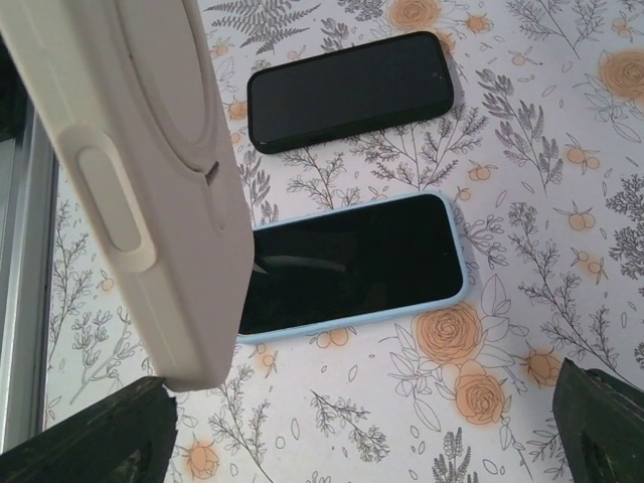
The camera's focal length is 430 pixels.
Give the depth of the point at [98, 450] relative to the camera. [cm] about 7.5 cm
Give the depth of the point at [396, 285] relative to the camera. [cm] about 25.5 cm
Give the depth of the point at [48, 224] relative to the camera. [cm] about 36.0 cm
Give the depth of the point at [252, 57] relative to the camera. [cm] about 37.3 cm
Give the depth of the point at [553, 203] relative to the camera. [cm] about 25.8 cm
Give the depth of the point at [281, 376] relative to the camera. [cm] about 26.4 cm
